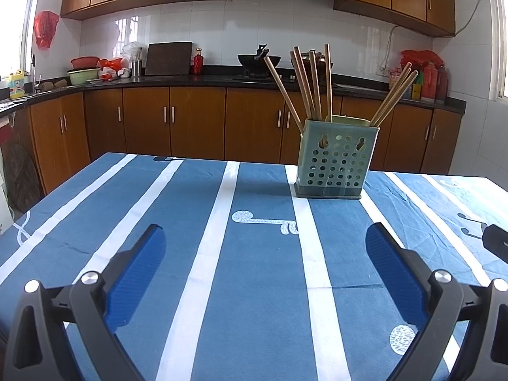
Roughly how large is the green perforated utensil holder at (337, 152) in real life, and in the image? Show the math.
Actual span: about 15.1 cm
Edge pixels: (331, 198), (342, 116)
Span in the image = sqrt((342 - 331)^2 + (198 - 116)^2) = 83 px
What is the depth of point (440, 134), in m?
1.573
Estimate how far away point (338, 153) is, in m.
0.397
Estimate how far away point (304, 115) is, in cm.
151.6
